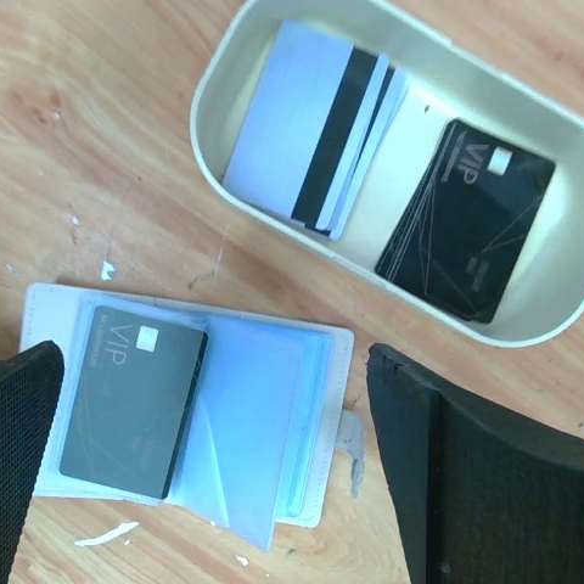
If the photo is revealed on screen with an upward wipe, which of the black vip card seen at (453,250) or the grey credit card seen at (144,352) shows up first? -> The grey credit card.
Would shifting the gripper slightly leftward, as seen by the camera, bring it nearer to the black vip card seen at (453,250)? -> No.
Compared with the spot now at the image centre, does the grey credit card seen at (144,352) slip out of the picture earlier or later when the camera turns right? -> Earlier.
